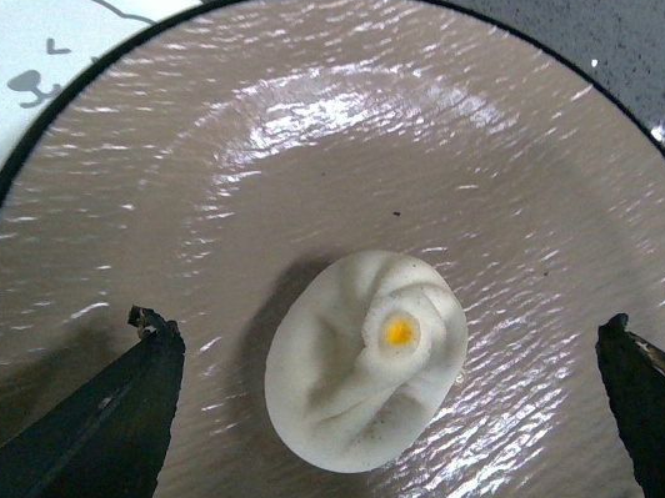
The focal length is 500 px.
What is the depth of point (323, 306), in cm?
12.4
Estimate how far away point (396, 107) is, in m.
0.169
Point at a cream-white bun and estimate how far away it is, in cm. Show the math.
Position in the image: (366, 360)
Edge pixels: (298, 456), (427, 263)
Span in the image = √((427 − 298)² + (456 − 263)²) = 232 px
Actual span ≈ 5.5 cm
Distance = focal length × actual span / span in the image = 500 × 5.5 / 232 = 11.9 cm
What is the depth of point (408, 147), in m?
0.169
